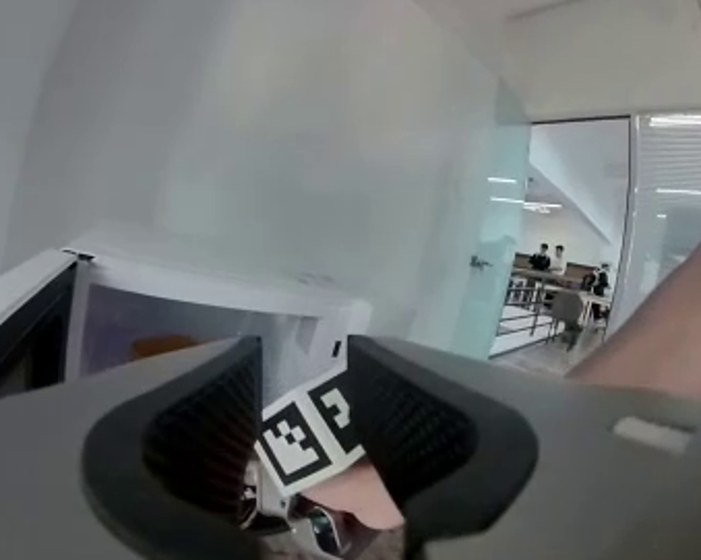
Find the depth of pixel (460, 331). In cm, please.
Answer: 234.0 centimetres.
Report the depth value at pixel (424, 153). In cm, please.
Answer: 168.8 centimetres.
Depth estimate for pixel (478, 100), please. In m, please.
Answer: 1.902 metres.
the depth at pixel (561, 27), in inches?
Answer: 77.9 inches.
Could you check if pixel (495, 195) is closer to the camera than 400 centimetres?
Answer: Yep.
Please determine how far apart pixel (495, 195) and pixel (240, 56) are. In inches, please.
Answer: 79.5 inches.
